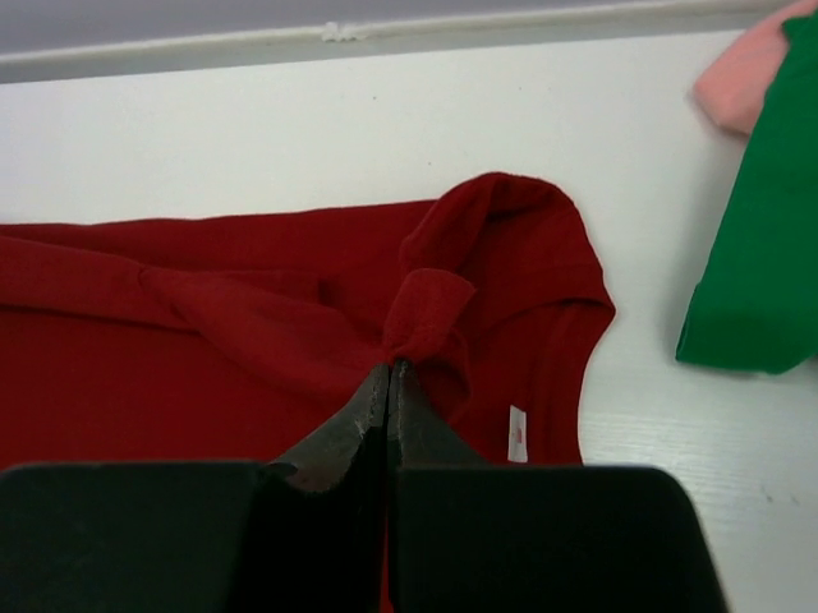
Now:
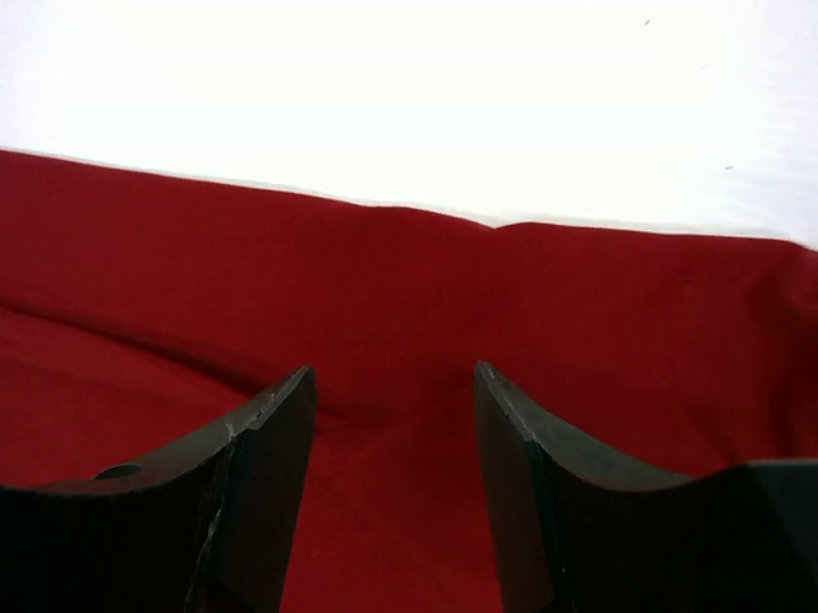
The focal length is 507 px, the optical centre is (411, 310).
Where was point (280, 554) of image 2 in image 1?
on the gripper
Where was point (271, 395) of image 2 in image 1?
on the gripper
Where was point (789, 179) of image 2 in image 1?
[447, 164]
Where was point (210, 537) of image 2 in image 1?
on the gripper
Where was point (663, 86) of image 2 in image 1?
[372, 131]
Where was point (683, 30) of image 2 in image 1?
[378, 102]
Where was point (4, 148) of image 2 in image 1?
out of view
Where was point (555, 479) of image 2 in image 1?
on the gripper
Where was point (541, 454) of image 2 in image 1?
on the gripper
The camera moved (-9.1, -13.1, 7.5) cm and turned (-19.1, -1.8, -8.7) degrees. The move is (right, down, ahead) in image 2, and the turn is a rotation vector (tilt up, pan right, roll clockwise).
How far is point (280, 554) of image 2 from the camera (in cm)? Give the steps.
Same point in image 1: it moves with the camera, so can't triangulate
Estimated depth ≈ 10.7 cm
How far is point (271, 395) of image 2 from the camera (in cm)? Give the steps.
Same point in image 1: it moves with the camera, so can't triangulate
Estimated depth ≈ 11.6 cm
